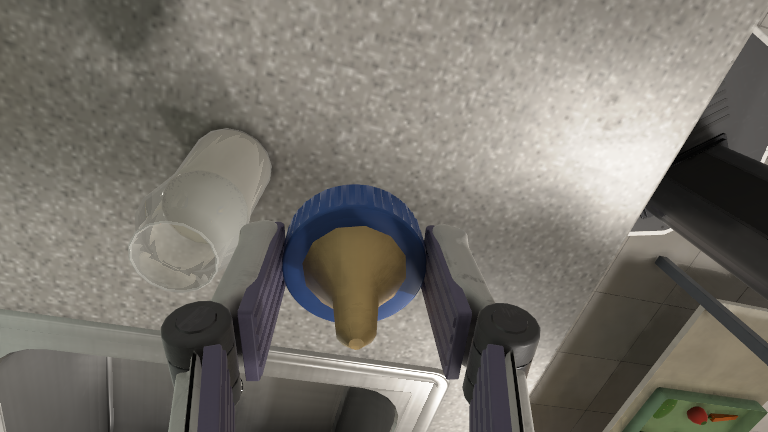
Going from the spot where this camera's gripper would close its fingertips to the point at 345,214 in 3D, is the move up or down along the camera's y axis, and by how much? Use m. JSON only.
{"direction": "up", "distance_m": 0.020}

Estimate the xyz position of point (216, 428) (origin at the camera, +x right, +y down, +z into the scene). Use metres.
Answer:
(-0.029, 0.037, 0.074)

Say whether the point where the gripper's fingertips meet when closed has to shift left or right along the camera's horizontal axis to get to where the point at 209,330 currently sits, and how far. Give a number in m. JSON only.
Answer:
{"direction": "left", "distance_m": 0.029}

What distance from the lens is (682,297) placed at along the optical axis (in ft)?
5.380

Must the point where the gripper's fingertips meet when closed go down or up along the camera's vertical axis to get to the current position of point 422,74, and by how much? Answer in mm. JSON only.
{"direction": "up", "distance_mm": 113}

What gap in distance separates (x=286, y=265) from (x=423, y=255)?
4.4cm

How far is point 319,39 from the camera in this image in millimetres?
267

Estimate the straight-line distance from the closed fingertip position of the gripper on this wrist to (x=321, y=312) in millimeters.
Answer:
21

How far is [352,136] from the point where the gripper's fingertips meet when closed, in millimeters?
181

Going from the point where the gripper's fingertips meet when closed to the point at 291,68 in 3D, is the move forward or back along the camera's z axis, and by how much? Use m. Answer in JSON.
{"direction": "forward", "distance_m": 0.139}

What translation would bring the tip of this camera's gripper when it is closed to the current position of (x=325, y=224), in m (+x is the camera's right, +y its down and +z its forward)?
(-0.009, -0.017, -0.006)

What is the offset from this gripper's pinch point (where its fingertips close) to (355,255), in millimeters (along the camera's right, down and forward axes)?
(1, -8, -9)

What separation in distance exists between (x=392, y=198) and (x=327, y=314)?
46mm

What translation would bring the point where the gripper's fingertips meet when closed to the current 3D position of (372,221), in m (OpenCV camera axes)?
(0.006, -0.018, -0.005)

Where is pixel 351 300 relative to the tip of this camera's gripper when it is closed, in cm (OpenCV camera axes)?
(0.0, 0.4, -1.9)

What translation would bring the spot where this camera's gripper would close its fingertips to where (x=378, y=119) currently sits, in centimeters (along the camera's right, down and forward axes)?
(0.5, -8.6, 16.0)

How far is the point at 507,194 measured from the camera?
33.0 cm

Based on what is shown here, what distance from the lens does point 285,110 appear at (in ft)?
0.940

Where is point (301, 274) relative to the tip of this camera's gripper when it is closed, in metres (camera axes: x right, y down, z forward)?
(-0.017, 0.000, 0.003)

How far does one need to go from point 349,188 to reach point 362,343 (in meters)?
0.051
